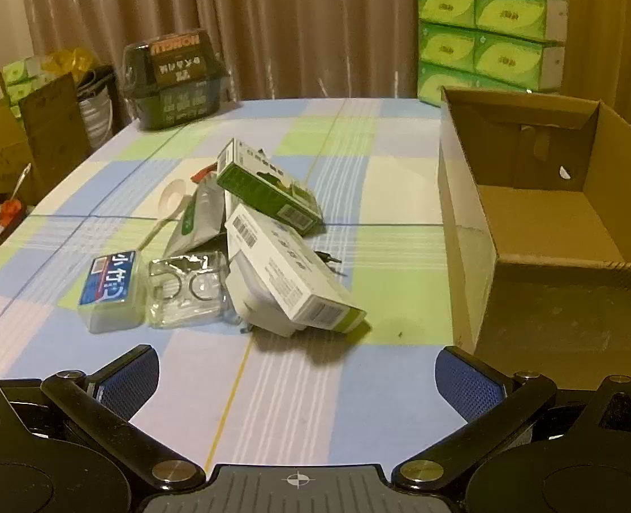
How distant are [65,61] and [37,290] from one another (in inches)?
55.67

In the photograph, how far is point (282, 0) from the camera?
1410 millimetres

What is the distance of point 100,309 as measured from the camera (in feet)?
1.100

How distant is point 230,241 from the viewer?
386mm

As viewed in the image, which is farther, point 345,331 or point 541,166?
point 541,166

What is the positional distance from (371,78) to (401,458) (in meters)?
1.558

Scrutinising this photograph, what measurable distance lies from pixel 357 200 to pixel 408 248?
0.348 ft

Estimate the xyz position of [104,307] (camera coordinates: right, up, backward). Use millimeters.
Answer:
(-183, -46, -335)

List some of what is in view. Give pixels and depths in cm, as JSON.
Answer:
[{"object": "cardboard box", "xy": [581, 287], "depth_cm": 18.8}]

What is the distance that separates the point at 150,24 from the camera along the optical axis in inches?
56.57

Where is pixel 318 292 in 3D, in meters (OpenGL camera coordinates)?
(0.002, -0.024, -0.285)

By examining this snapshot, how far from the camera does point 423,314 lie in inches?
13.65

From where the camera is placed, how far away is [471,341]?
0.240 metres

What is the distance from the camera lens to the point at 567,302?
0.639ft

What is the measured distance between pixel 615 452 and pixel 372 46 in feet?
5.410

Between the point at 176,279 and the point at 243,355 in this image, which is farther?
the point at 176,279

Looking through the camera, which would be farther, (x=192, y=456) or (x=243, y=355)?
(x=243, y=355)

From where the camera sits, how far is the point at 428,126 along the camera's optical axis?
2.220 ft
